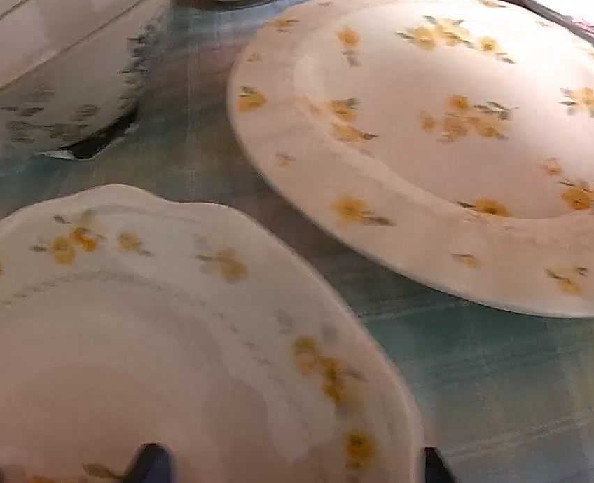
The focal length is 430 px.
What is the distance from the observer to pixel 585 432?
0.109m

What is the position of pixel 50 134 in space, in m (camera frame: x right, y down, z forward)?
(-0.102, -0.051, 0.159)

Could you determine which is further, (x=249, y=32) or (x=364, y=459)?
(x=249, y=32)

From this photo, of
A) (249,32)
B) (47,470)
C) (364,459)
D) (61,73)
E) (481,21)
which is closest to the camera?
(364,459)

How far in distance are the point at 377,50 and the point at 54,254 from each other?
170 millimetres

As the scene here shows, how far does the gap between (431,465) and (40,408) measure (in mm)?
124

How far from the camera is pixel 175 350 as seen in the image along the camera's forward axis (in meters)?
0.123

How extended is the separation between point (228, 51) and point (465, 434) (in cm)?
22.8

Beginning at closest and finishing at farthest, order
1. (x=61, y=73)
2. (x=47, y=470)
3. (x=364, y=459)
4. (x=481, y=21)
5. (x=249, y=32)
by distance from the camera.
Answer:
(x=364, y=459)
(x=47, y=470)
(x=61, y=73)
(x=481, y=21)
(x=249, y=32)

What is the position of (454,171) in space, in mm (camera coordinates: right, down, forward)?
(61, -30, 161)

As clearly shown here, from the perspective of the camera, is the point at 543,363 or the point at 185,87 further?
the point at 185,87

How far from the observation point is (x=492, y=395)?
0.392ft

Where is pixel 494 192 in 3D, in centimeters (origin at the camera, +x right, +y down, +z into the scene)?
(7.5, -2.2, 15.5)

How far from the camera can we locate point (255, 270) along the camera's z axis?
4.45 inches

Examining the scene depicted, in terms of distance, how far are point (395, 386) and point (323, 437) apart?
24mm

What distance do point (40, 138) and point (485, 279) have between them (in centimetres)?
17.5

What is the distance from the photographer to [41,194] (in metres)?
0.185

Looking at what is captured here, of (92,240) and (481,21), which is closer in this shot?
(92,240)

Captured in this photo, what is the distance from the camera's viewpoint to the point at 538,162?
0.164m

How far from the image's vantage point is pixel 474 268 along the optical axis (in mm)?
108

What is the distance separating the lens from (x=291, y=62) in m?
0.170

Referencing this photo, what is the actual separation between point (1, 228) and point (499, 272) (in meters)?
0.161

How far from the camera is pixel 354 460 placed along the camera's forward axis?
9.0 cm
